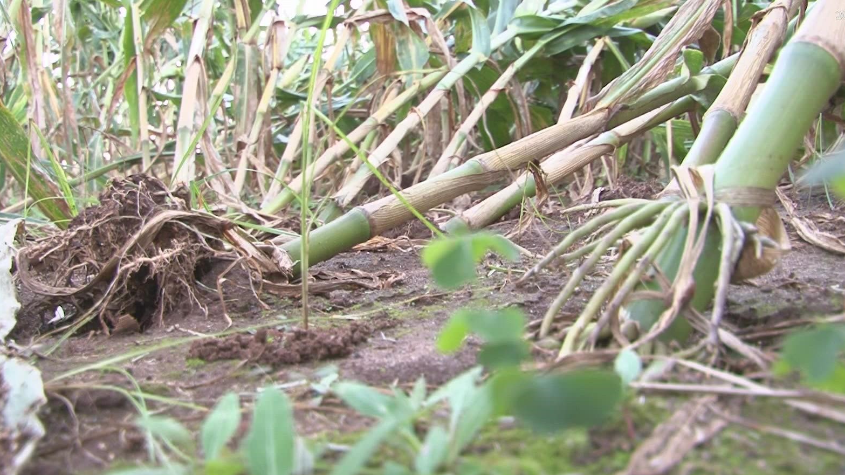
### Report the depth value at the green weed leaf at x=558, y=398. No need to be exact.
210 mm

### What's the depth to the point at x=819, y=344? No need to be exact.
214 mm

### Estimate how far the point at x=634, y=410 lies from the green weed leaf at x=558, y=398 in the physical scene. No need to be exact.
42 mm

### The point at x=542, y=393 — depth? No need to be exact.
210 mm

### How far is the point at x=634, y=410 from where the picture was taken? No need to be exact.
243 mm

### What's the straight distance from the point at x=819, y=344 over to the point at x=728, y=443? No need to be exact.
33 mm

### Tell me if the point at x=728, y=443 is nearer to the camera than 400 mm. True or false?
true

